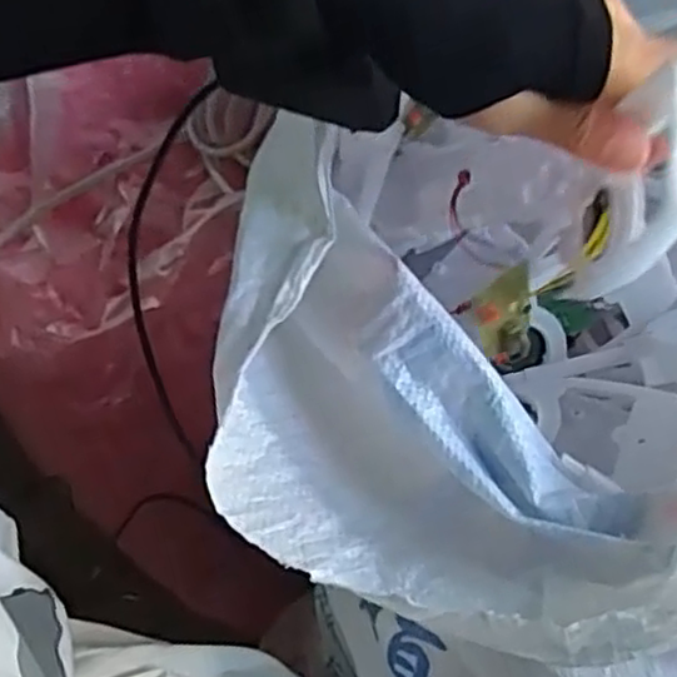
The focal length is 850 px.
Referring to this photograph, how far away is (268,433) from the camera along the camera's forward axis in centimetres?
36.1

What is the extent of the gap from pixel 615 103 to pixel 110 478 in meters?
0.520

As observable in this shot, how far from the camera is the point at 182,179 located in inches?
27.19

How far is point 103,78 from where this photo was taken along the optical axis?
2.396 ft

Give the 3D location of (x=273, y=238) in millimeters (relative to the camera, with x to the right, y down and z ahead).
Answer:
(-28, -43, 394)

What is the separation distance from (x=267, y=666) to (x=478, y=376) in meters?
0.263

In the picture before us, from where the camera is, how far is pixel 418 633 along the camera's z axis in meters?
0.414

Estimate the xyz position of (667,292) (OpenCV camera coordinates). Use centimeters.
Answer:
(15.7, -2.1, 39.8)

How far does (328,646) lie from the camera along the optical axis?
538mm

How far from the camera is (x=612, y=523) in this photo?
11.32 inches

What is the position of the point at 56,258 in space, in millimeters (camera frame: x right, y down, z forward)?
(-207, -56, 665)

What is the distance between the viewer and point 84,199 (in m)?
0.683

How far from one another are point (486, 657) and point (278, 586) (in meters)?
0.416

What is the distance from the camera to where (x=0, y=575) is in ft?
1.180

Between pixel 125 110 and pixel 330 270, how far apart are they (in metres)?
0.401

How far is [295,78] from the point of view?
1.119 ft

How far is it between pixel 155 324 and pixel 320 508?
12.44 inches

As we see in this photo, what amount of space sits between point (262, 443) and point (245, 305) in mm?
60
